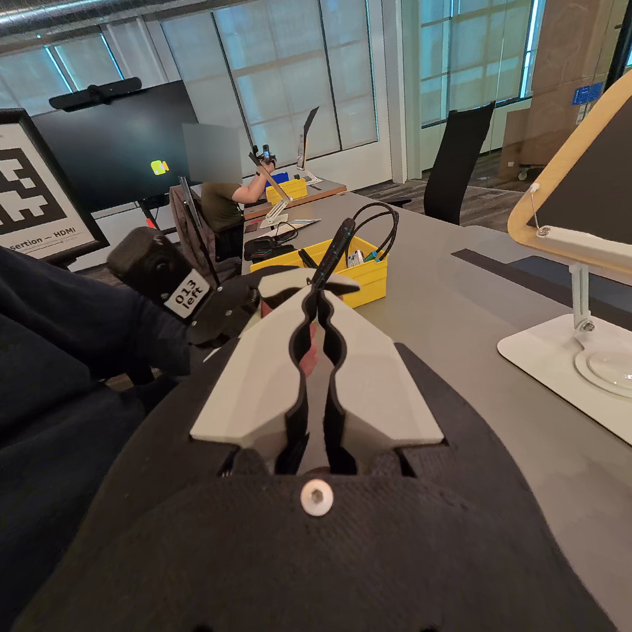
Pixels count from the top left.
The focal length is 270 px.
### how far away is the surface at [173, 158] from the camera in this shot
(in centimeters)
Around 312.4 cm.

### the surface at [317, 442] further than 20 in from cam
Nope.

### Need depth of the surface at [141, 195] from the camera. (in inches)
Around 127.0 in.

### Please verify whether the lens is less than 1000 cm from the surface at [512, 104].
Yep.

